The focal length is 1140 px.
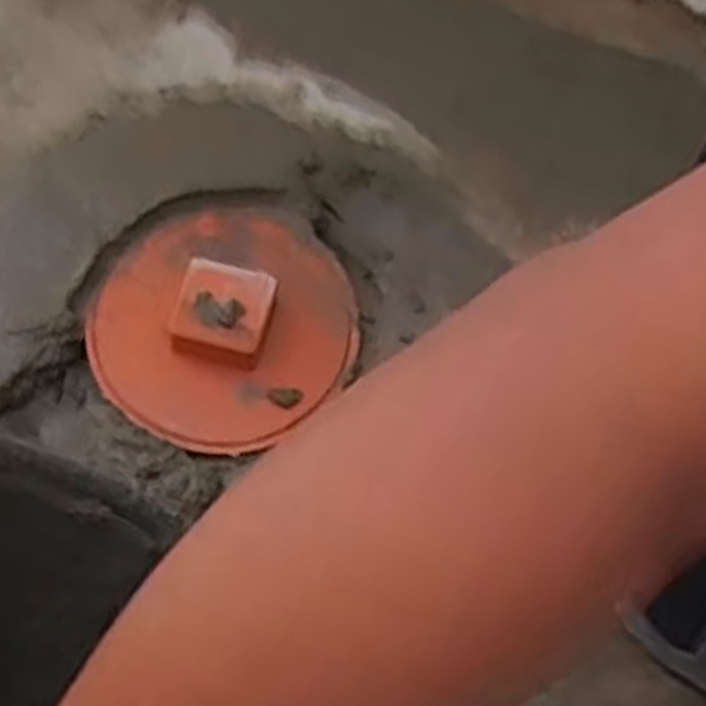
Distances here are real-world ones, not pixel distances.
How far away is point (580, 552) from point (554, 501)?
0.037 feet

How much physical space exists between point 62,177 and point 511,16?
0.330 meters

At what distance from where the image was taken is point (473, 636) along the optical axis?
0.226m

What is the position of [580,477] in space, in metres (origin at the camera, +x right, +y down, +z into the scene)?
(0.042, 0.023, 0.217)

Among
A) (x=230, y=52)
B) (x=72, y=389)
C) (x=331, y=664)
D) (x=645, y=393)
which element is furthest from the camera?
(x=230, y=52)

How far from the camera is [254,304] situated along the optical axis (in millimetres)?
709

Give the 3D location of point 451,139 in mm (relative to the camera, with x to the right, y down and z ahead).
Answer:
(66, -144, 801)

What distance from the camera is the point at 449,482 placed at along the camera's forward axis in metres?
0.223

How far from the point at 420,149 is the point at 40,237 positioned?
0.856 feet

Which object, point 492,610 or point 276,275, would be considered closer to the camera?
point 492,610

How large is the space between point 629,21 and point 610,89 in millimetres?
49

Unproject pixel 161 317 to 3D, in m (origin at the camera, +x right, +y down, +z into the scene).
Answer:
(-0.120, -0.022, 0.716)

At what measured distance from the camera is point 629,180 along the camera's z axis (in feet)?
2.637

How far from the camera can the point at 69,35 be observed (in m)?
0.802

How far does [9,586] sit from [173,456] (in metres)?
0.237

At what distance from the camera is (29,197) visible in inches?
29.44

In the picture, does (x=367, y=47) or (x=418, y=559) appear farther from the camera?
(x=367, y=47)

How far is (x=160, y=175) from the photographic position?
76.2 centimetres

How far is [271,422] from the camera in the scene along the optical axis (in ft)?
2.340

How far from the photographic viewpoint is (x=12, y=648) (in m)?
0.468

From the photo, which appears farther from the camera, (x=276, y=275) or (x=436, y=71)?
(x=436, y=71)

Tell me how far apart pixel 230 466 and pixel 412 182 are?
9.14 inches

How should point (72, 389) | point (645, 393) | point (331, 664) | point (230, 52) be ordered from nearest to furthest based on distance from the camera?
point (645, 393)
point (331, 664)
point (72, 389)
point (230, 52)
